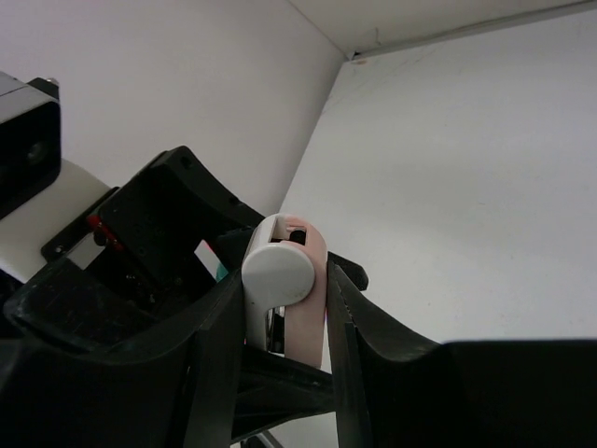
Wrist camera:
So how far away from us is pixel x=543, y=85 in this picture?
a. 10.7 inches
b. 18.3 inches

b

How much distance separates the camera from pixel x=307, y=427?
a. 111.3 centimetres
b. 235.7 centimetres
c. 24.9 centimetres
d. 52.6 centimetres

d

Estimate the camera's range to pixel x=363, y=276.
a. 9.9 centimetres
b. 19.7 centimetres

b

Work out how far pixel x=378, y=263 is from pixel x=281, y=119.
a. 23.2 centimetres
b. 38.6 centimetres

b

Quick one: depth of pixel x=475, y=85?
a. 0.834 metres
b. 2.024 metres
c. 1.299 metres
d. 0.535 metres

d

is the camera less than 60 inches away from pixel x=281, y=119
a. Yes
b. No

a

